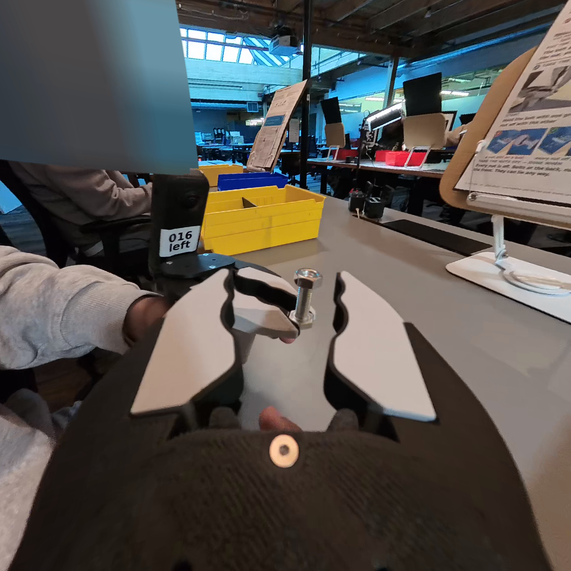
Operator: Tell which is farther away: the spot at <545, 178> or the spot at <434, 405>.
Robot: The spot at <545, 178>.
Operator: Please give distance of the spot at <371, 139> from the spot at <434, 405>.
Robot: ~341.5 cm.
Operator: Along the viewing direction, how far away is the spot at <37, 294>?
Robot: ~25.7 cm.
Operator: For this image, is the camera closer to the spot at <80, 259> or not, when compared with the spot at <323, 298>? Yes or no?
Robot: No.
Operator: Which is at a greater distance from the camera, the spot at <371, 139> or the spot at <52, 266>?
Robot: The spot at <371, 139>.
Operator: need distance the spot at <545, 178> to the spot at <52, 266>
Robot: ~64.5 cm.
